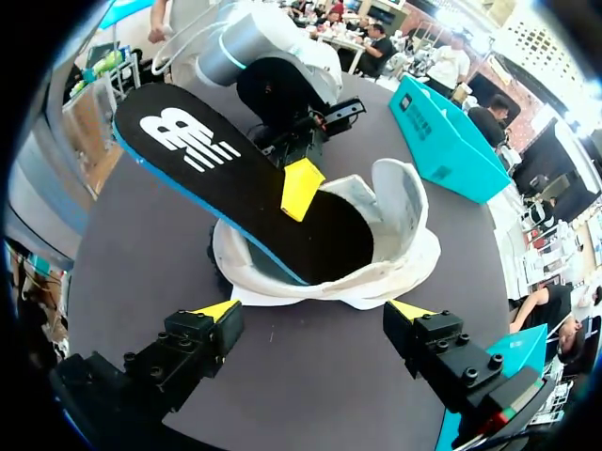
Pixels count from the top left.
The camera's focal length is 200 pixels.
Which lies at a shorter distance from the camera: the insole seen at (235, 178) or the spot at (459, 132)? The insole seen at (235, 178) is in front.
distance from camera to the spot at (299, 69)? It's 0.130 metres away.
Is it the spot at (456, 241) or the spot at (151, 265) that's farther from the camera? It would be the spot at (456, 241).
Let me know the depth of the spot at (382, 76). The camera is 2.400 metres from the spot at (382, 76).
